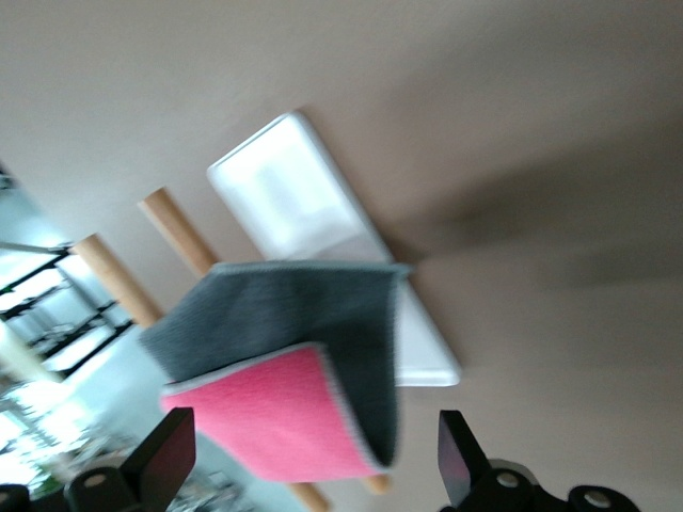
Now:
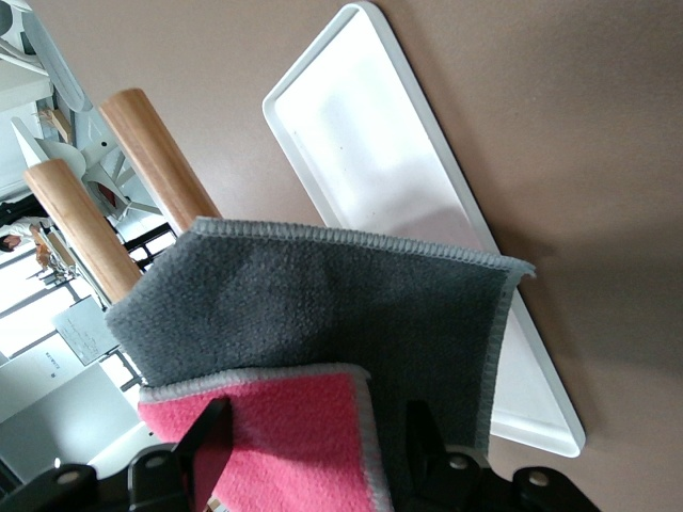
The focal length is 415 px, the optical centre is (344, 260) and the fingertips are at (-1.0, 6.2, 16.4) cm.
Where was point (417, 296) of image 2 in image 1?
[346, 294]
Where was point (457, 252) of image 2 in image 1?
[369, 263]
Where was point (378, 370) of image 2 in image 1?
[332, 340]
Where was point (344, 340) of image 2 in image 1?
[308, 327]
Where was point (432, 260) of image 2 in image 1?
[354, 270]
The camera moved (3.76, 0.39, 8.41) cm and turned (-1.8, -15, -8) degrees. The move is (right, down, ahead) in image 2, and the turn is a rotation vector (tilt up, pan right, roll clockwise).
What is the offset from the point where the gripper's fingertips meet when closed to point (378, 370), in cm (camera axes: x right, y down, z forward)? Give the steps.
Same point in image 1: (332, 340)
Lens distortion: small
Without the rotation = (332, 340) rotated by (1.8, 15, 8) degrees = (431, 333)
Parallax in x = 431 − 378 = 53 px
Pixels from centre = 431 − 344 = 87 px
Depth = (focal length × move right − pixels from centre × move ahead) / parallax = (415 × 3.76 − 87 × 8.41) / 53 = (1560.4 − 731.67) / 53 = 828.73 / 53 = 15.6 cm
Right of the camera = (x − centre x) × depth / focal length = (378 − 344) × 15.6 / 415 = 1.3 cm
Down from the camera = (y − centre y) × depth / focal length = (370 − 260) × 15.6 / 415 = 4.1 cm
From the fingertips = (right, down, depth) − fingertips = (1.3, 4.1, 15.6) − (-1.0, 6.2, 16.4) = (2.3, -2.1, -0.8) cm
Would closing now pinch that exact spot? no
